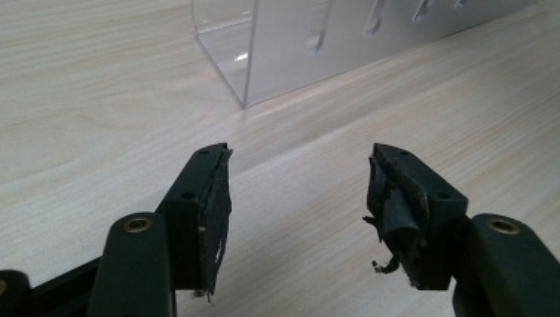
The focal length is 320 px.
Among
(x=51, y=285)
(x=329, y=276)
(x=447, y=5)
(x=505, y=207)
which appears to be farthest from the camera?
(x=447, y=5)

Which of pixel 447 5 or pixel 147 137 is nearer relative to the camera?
pixel 147 137

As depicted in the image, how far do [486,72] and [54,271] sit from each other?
282 millimetres

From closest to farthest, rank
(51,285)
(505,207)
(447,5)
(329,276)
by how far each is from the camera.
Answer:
(51,285), (329,276), (505,207), (447,5)

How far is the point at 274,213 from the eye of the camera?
152 mm

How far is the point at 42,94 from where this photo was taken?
0.538 feet

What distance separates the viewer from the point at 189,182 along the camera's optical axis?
3.14 inches

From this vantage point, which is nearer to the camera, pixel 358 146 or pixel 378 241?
pixel 378 241

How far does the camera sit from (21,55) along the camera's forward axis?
0.174m

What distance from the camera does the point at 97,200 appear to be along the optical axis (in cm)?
14.1

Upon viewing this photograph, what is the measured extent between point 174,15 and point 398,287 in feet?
0.678

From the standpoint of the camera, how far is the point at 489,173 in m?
0.186

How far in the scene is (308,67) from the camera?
178mm

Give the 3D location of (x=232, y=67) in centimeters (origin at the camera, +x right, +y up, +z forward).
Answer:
(-2.9, 5.5, 19.4)

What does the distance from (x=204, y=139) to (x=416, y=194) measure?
115 millimetres

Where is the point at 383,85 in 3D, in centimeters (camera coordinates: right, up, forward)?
(6.7, 4.7, 20.8)

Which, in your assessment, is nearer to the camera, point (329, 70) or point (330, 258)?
point (330, 258)

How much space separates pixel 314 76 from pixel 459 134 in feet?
0.314

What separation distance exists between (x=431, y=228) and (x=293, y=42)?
10.8 cm

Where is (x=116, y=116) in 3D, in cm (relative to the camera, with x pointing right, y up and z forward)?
(-8.5, 2.2, 16.4)

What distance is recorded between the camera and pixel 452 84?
22.0cm

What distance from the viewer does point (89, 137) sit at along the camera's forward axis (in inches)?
6.14

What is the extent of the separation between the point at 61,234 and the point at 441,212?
14.1cm
